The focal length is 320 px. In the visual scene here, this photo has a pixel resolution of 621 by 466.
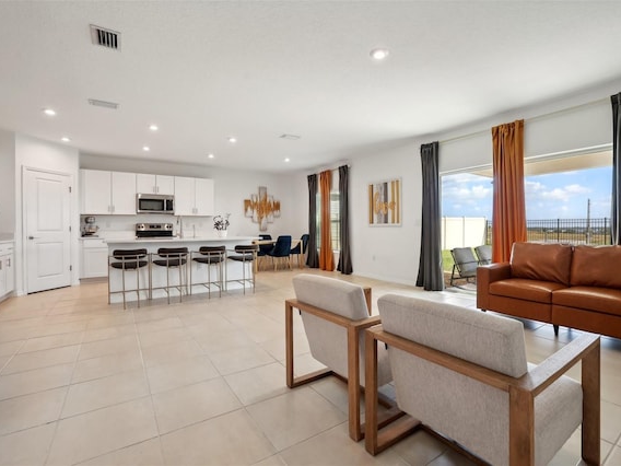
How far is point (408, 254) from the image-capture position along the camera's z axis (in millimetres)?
5889

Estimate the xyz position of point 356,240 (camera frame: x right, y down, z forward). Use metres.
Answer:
(1.06, 0.16, 7.17)

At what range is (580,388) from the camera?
136cm

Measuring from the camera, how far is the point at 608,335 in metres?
2.64

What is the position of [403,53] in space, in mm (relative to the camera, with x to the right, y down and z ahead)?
(824, -1577, 2778)

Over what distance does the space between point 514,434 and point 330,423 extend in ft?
3.50

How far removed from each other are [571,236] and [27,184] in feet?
27.6

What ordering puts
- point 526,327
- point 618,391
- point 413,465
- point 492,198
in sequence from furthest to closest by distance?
point 492,198 → point 526,327 → point 618,391 → point 413,465

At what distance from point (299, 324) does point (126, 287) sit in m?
2.85

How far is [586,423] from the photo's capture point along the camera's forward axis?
4.68ft

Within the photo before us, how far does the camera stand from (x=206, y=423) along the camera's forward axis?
72.8 inches

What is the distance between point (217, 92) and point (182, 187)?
14.9 feet

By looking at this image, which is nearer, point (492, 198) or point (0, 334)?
point (0, 334)

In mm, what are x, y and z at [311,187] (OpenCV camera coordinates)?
(34, -1215, 8586)

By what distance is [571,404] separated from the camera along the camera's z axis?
1286 mm

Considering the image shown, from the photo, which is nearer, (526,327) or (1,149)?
(526,327)

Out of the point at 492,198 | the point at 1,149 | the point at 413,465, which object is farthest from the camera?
the point at 1,149

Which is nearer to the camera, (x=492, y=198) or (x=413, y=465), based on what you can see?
(x=413, y=465)

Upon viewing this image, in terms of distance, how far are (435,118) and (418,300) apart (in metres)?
3.88

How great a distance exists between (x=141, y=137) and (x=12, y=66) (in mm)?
2460

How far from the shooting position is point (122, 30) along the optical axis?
254 centimetres

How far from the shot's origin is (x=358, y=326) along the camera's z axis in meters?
1.61

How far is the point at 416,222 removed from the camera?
5.72m
